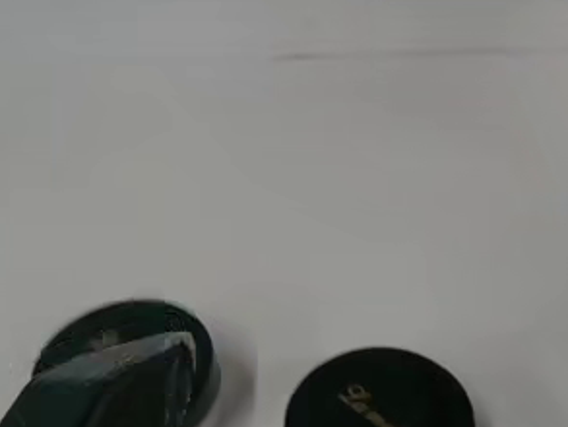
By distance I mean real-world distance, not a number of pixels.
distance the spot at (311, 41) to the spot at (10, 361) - 23.9 centimeters
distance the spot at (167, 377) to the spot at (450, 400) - 13.1 centimeters
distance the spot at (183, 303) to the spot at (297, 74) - 16.5 centimeters
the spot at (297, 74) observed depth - 40.1 centimeters
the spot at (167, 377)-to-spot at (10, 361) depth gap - 17.4 centimeters
